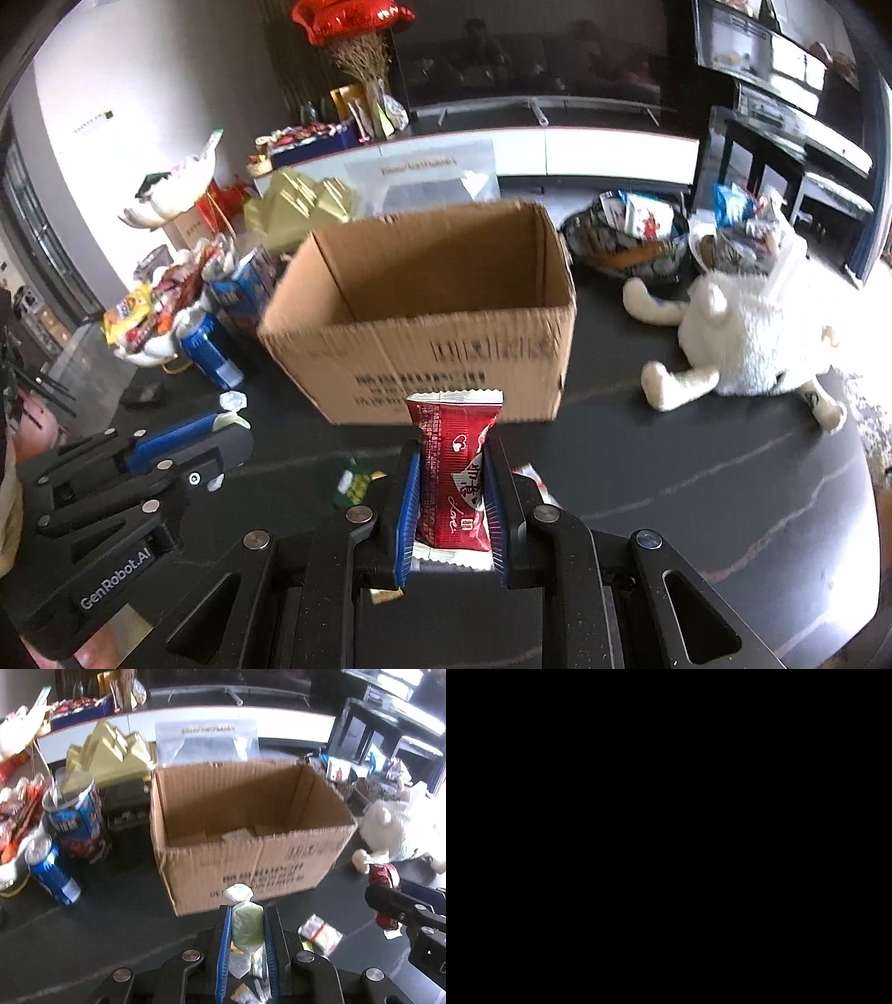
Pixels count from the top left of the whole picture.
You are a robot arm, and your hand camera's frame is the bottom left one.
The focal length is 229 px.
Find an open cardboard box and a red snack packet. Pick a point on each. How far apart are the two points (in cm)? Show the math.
Open cardboard box: at (250, 825), depth: about 41.7 cm
Red snack packet: at (384, 878), depth: about 14.2 cm
Offset across the image: about 11.6 cm
Depth offset = 41.7 - 14.2 = 27.5 cm
Distance = sqrt(offset across the image^2 + depth offset^2) = sqrt(11.6^2 + 27.5^2) = 29.8 cm
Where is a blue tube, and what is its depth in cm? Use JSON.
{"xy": [78, 822], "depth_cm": 26.5}
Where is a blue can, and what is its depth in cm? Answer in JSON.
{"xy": [54, 876], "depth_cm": 23.3}
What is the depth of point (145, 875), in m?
0.346
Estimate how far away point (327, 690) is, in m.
1.292
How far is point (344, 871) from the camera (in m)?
0.405
